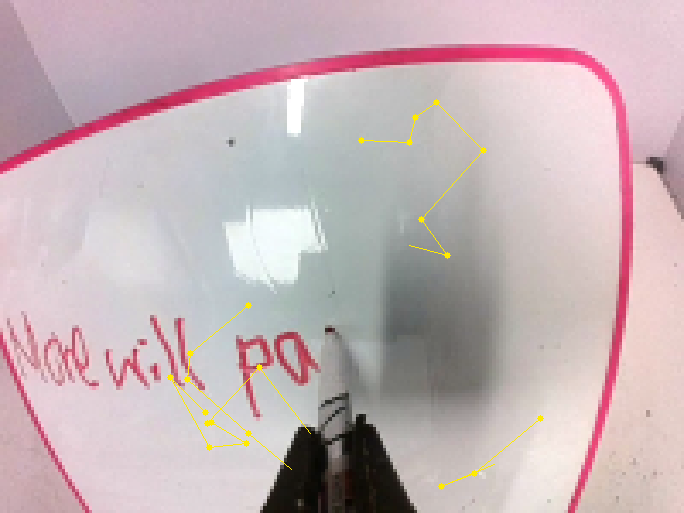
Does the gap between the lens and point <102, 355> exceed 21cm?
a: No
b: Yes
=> a
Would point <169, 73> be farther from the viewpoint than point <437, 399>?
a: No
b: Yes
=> b
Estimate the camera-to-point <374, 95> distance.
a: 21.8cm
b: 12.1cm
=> b
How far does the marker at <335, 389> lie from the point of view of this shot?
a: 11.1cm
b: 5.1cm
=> a
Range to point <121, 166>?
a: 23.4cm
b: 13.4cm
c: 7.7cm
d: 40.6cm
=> b
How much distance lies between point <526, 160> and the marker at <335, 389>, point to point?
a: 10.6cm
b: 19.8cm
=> a
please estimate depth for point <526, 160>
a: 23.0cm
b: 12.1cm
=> b
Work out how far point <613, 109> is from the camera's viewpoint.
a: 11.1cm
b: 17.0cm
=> a
